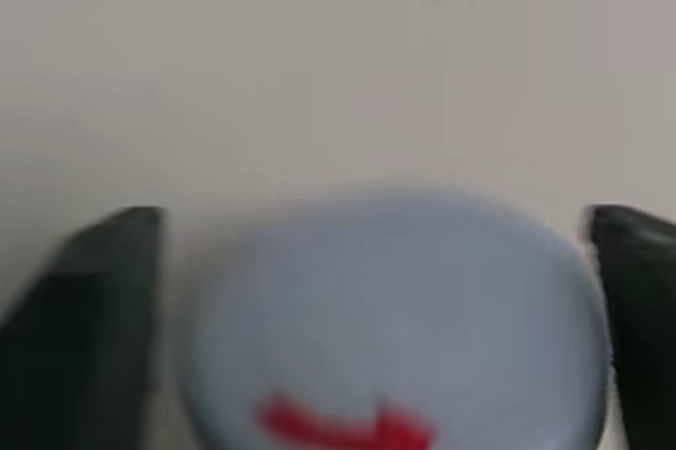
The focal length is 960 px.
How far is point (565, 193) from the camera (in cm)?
18.2
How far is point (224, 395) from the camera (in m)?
0.10
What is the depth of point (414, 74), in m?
0.20
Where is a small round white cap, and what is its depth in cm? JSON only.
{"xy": [397, 368], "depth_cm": 9.8}
